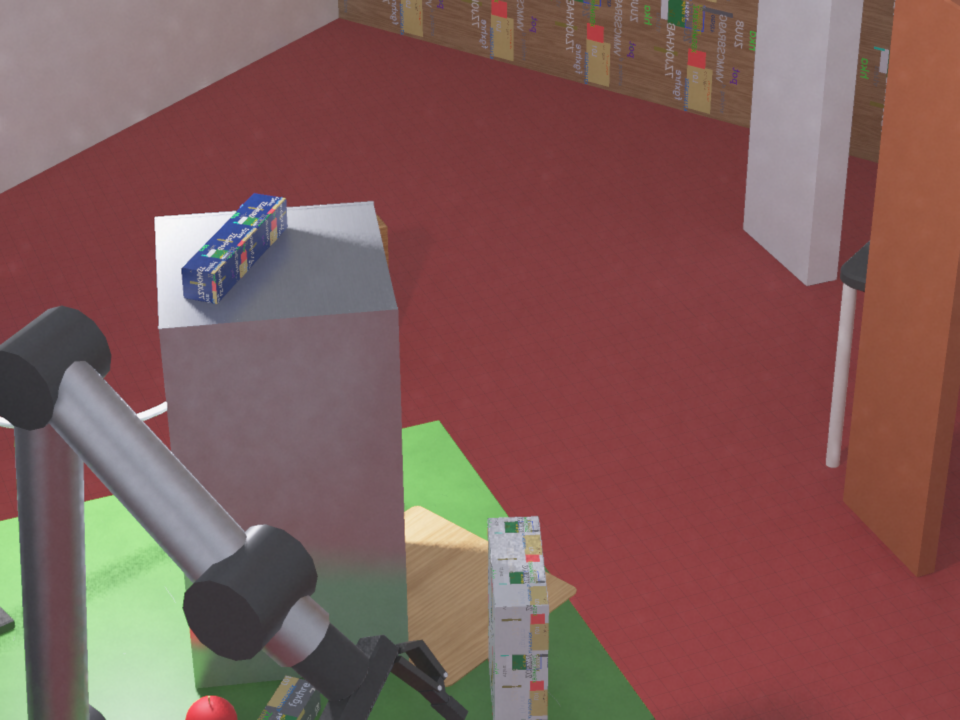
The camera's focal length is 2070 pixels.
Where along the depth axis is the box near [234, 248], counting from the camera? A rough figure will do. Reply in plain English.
Judging by eye, the box near [234, 248] is 8 ft from the camera.
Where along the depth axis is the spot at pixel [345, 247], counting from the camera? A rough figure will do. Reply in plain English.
Judging by eye, the spot at pixel [345, 247] is 8 ft from the camera.
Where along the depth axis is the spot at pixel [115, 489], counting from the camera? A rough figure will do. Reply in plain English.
Judging by eye, the spot at pixel [115, 489] is 6 ft from the camera.
